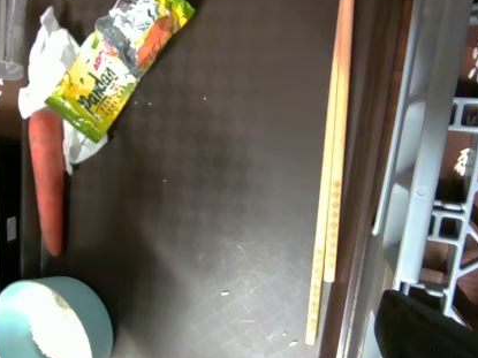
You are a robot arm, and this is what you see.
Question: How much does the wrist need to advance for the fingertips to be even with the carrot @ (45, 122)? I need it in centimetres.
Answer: 24.5

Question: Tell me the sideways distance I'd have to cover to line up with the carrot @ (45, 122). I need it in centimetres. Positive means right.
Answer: -12.4

